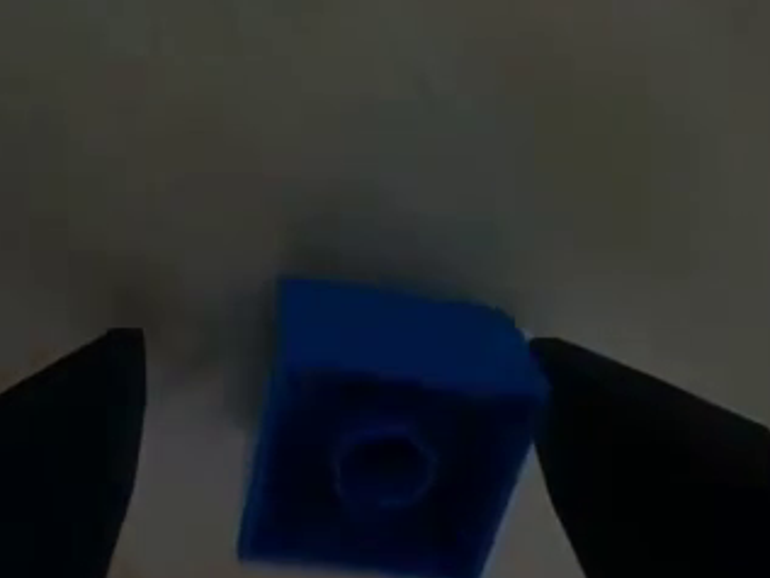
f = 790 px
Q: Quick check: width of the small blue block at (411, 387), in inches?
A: 1.2
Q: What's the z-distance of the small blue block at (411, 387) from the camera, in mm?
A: 90
